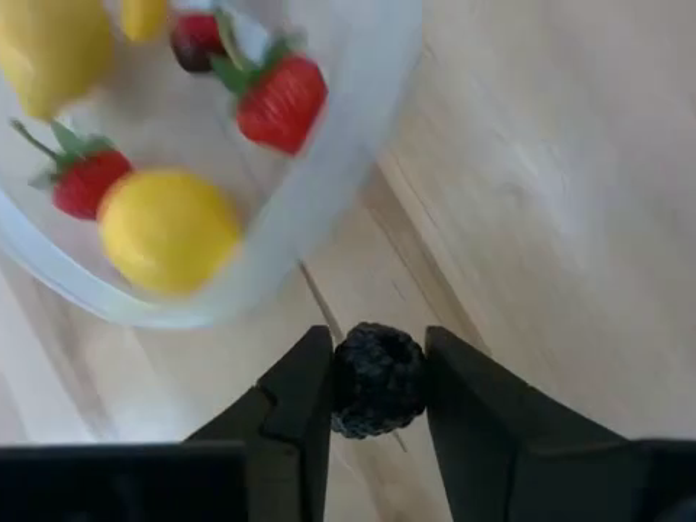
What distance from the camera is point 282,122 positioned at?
0.523 feet

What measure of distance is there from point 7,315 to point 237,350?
13.6cm

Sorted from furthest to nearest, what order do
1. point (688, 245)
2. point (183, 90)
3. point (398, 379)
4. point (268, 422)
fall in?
1. point (183, 90)
2. point (688, 245)
3. point (398, 379)
4. point (268, 422)

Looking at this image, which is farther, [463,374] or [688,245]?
[688,245]

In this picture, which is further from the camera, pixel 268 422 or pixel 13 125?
pixel 13 125

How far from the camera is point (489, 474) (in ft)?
0.222

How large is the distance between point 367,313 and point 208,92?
0.111 meters

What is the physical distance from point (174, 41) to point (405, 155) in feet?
0.309

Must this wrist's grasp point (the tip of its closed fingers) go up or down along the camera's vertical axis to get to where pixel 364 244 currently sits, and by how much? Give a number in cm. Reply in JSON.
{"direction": "up", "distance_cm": 2.7}

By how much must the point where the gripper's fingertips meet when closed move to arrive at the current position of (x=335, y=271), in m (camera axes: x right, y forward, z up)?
(-0.012, 0.078, 0.016)

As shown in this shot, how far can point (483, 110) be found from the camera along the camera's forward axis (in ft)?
0.555

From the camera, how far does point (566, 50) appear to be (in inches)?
6.35

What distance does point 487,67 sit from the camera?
0.168 meters

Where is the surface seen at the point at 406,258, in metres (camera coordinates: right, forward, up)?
(0.022, 0.179, 0.001)

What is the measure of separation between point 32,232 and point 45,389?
8.1 cm

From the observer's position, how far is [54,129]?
0.198 m

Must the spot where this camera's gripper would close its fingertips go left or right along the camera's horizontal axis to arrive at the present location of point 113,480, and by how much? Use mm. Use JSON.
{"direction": "left", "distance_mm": 24}

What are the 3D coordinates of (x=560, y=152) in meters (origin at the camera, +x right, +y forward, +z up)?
(0.073, 0.163, 0.037)

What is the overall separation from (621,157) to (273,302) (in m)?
0.138

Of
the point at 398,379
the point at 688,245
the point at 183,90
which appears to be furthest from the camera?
the point at 183,90

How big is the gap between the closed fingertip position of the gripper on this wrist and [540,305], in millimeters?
84

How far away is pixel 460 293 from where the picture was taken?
17.5 centimetres

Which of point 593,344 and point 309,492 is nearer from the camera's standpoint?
point 309,492

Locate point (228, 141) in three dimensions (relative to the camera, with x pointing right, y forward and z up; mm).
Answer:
(-48, 189, 48)

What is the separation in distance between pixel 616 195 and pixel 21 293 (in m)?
0.271

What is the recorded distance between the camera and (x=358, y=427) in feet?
0.326

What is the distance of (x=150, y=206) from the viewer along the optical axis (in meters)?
0.160
